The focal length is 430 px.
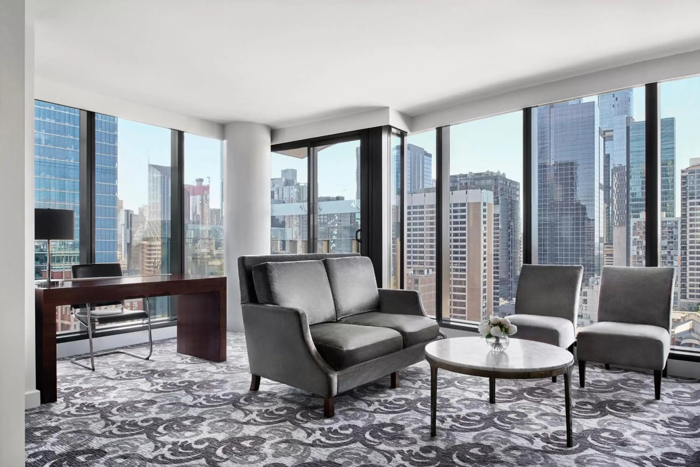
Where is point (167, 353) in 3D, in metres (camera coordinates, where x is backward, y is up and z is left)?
(-4.34, -1.20, 1.83)

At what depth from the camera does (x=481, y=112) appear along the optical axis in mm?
4680

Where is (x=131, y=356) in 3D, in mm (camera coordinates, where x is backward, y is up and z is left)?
(-4230, -1200, 2121)

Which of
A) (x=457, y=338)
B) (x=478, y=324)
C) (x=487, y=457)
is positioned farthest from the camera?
(x=478, y=324)

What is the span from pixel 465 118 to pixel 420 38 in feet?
5.51

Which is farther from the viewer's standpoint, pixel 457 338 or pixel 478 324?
pixel 478 324

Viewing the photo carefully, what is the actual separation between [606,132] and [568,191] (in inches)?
24.5

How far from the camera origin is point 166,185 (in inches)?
209

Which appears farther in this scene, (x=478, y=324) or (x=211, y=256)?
(x=211, y=256)

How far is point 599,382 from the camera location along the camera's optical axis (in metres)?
3.39

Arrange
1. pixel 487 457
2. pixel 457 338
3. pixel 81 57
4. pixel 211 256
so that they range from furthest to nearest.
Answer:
pixel 211 256 > pixel 81 57 > pixel 457 338 > pixel 487 457

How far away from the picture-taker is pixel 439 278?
509 cm

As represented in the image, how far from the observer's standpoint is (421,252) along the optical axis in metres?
5.24

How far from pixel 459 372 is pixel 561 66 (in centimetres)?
302

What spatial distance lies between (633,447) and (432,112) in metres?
3.87

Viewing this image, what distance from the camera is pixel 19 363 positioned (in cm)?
183

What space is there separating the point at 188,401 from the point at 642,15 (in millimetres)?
4081

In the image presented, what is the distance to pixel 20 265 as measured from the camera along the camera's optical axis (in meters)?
1.83

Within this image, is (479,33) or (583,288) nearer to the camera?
(479,33)

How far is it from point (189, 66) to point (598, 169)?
3862mm

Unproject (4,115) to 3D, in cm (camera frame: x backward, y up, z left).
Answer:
(-176, 48, 140)

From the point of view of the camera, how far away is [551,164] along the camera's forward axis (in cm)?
438

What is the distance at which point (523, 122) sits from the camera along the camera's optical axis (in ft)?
14.7
